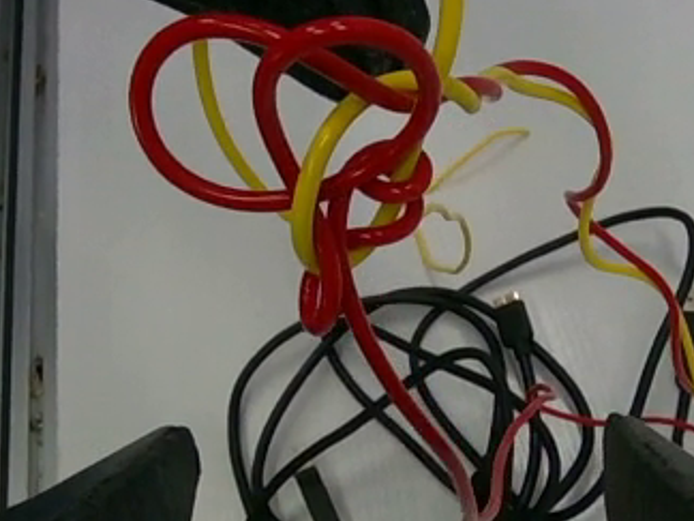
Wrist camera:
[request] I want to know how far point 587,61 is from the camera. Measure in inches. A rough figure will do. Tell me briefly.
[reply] The z-distance from the camera to point 587,61 is 19 inches.
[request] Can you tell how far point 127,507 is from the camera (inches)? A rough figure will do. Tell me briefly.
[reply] By my estimate, point 127,507 is 5 inches from the camera.
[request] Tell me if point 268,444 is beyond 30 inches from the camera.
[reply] No.
